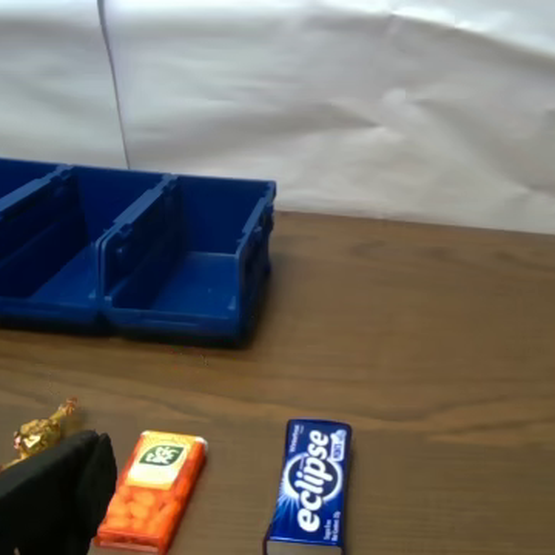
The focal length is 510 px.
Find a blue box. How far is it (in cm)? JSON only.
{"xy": [310, 481], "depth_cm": 26.2}
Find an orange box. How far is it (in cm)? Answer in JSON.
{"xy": [153, 472], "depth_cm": 26.4}
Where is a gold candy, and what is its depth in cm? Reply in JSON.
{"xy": [45, 435], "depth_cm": 28.4}
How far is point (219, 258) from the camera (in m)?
0.494
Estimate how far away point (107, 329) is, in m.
0.375
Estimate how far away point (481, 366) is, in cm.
39.2
